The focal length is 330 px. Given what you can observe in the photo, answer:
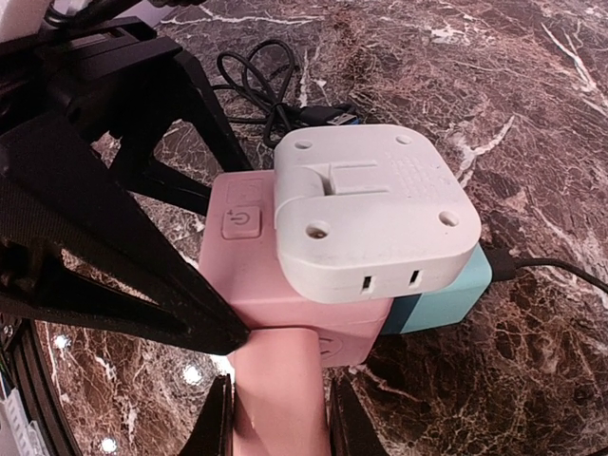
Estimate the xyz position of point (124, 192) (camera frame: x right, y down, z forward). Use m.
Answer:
(-0.036, -0.008, 0.063)

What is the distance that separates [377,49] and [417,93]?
5.8 centimetres

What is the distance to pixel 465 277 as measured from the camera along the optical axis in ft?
0.32

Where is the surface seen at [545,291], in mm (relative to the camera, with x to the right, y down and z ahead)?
(130, 32, 132)

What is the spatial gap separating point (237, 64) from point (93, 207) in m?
0.27

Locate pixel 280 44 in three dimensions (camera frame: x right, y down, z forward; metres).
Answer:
(-0.013, -0.168, 0.264)

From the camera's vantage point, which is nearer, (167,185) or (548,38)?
(167,185)

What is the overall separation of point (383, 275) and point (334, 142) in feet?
0.17

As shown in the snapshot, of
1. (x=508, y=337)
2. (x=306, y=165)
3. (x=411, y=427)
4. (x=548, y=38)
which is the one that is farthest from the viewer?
(x=548, y=38)

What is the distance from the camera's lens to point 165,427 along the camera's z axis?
17.4cm

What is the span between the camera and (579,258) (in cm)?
12.9

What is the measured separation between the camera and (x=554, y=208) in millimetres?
143

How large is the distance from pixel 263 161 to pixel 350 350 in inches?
5.86

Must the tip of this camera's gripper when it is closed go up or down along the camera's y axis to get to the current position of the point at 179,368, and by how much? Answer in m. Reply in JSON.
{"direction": "down", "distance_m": 0.037}

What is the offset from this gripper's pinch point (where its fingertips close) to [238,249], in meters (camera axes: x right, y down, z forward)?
(-0.018, -0.046, 0.004)

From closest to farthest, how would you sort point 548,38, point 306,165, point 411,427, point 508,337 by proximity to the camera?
1. point 411,427
2. point 306,165
3. point 508,337
4. point 548,38

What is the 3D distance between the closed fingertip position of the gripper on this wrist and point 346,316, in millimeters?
30

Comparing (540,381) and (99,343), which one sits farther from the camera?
(99,343)

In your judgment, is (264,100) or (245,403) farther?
(264,100)

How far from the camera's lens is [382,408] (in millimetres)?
142

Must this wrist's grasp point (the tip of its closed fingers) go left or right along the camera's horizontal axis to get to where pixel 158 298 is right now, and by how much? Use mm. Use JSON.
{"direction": "left", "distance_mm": 33}

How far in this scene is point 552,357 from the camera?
11.9cm

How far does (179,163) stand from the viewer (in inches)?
9.87

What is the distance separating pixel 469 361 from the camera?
0.14 metres

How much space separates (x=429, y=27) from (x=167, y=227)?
0.26m

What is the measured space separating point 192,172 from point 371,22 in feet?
0.66

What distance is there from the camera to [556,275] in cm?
13.2
